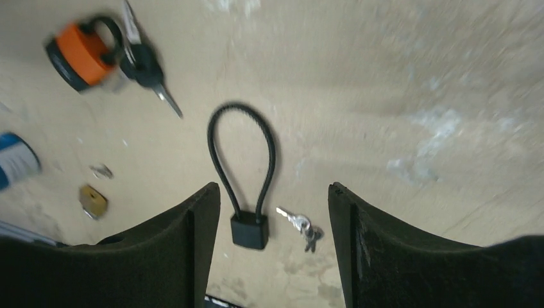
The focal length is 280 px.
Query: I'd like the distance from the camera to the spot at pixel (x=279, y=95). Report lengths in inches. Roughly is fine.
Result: Approximately 8 in.
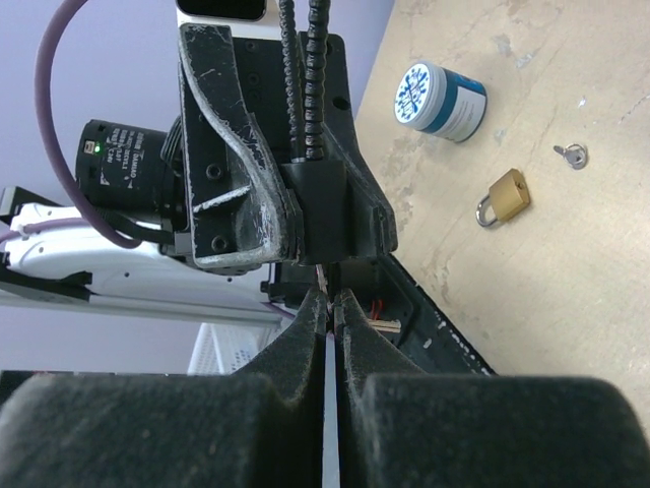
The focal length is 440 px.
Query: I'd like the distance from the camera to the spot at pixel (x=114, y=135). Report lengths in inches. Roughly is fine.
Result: Approximately 10 in.
